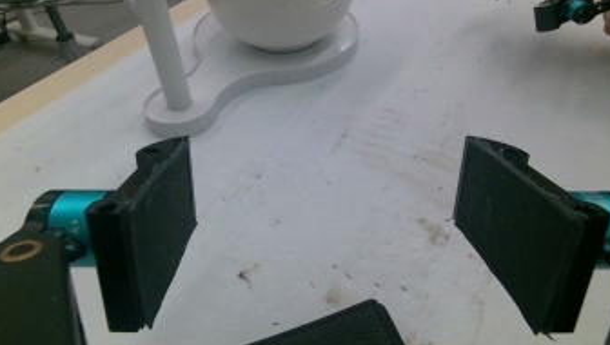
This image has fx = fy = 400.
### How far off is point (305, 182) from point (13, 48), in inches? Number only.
77.9

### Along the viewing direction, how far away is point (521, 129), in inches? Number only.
12.1

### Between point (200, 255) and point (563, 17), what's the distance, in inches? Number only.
14.0

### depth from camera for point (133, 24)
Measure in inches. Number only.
69.7

